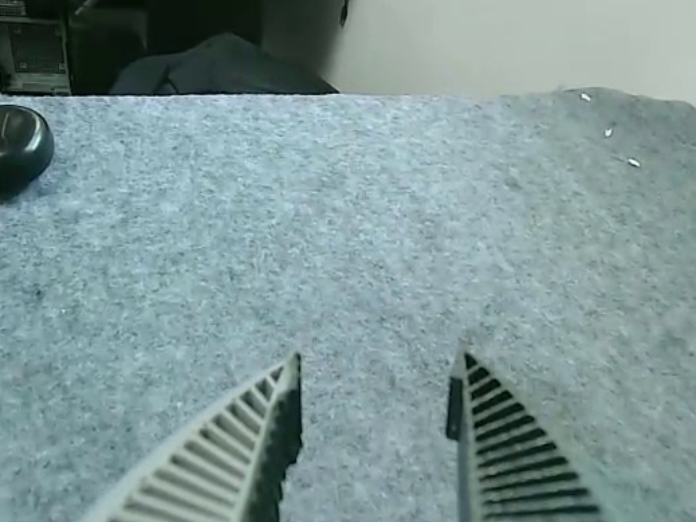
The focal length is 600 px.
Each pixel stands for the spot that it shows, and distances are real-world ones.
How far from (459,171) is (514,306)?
11.0 centimetres

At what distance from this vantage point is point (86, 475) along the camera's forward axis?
0.21m

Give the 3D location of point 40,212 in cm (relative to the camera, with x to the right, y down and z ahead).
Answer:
(-14.0, -2.2, 28.4)

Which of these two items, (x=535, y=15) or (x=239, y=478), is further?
(x=535, y=15)

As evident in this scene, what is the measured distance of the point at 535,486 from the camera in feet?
0.30

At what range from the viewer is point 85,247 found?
0.899 feet

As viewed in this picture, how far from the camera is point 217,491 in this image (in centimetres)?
9.1

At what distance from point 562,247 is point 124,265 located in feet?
0.78

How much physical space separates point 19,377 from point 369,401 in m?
0.13

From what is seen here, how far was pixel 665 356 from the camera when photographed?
0.989 ft

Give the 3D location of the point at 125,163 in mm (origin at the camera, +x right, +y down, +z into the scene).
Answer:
(-113, -50, 314)

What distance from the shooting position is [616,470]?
0.818 feet

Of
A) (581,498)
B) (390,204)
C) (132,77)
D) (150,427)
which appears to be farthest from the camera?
(132,77)

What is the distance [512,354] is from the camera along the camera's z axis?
0.28 meters

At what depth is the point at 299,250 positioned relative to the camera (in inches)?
11.63

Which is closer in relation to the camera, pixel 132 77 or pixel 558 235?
pixel 558 235

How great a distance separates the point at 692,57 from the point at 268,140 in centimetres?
43.5

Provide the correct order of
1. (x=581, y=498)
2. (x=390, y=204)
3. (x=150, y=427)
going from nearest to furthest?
(x=581, y=498), (x=150, y=427), (x=390, y=204)

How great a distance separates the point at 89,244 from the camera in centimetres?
27.5

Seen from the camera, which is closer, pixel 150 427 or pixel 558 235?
pixel 150 427

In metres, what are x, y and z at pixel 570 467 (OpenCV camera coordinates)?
(0.034, 0.032, 0.091)

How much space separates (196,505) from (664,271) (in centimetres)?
33.7

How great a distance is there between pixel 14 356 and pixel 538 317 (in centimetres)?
23.5
